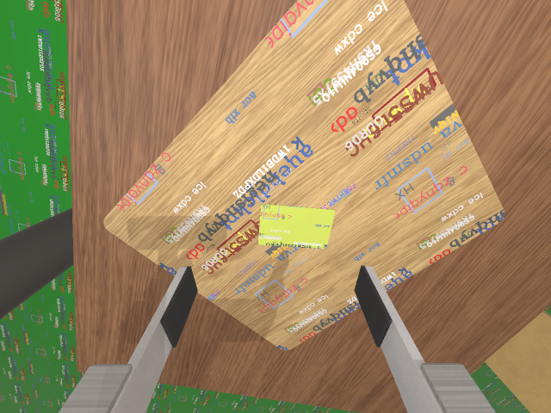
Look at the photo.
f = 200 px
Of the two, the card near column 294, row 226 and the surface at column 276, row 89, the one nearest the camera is the surface at column 276, row 89.
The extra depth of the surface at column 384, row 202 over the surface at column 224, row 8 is 7 centimetres.
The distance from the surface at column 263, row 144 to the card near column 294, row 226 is 10 centimetres.
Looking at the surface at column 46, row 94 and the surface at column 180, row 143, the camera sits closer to the surface at column 180, row 143.
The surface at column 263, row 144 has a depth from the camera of 20 centimetres.
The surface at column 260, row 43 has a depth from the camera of 17 centimetres.
